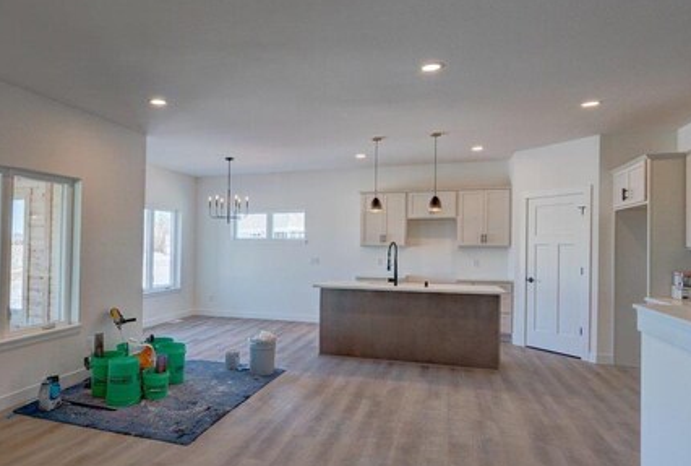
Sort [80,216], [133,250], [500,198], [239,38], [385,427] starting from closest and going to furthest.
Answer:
[239,38] → [385,427] → [80,216] → [133,250] → [500,198]

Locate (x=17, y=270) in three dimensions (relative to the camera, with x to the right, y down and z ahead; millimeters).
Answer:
(-3023, 340, 3897)

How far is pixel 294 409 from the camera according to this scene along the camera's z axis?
12.9 ft

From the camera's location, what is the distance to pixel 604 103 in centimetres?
483

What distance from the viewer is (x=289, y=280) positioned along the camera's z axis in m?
8.73

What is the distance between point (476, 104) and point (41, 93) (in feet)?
13.3

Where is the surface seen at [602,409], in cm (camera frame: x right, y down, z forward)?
(220, 155, 435)

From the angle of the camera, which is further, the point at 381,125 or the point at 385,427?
the point at 381,125

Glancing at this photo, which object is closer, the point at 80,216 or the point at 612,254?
the point at 80,216

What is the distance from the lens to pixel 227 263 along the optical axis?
897 cm

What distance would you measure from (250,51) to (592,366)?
5.30 m

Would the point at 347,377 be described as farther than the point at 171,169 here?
No

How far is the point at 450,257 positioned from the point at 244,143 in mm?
3910

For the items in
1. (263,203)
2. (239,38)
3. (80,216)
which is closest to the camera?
(239,38)

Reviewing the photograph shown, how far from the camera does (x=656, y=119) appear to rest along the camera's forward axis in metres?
5.51

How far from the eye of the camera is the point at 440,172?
26.3 ft

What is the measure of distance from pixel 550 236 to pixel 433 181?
2.05 metres

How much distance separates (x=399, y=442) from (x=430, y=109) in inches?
123

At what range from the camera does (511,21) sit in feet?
9.96

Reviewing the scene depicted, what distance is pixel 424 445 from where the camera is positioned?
11.1 ft

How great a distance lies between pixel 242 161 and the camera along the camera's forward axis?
7.50 m

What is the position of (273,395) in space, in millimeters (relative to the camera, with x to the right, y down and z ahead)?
(-697, 1535, 4288)

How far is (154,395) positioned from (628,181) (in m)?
5.49
